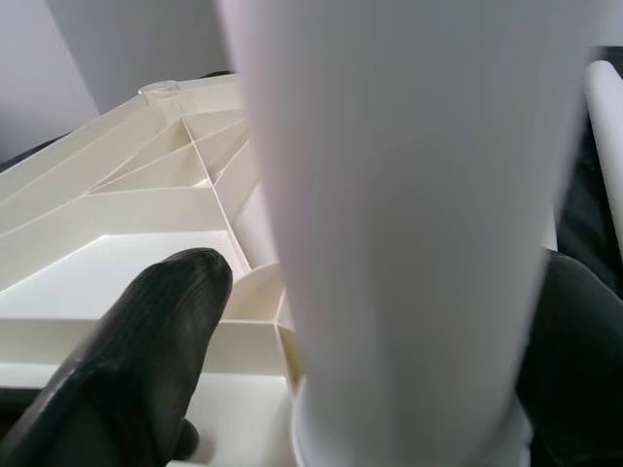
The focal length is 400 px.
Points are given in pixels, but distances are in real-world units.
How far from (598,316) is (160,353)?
2.78 inches

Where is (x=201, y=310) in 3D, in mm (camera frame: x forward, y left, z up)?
(76, 22, -16)

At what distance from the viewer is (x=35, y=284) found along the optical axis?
0.22 meters

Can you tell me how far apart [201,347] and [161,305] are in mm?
14

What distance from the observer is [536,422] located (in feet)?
0.21

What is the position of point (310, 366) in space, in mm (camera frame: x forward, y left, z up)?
(70, 1, -25)

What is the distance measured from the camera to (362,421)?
2.52 inches

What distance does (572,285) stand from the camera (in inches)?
2.63

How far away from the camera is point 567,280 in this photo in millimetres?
68

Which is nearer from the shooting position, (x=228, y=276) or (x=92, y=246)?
(x=228, y=276)

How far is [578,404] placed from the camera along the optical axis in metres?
0.06

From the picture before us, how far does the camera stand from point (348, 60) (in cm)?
5.0

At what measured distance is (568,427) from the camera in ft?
0.20

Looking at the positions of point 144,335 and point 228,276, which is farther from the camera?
point 228,276

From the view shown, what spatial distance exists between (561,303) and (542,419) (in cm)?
2.0

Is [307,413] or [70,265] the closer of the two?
[307,413]
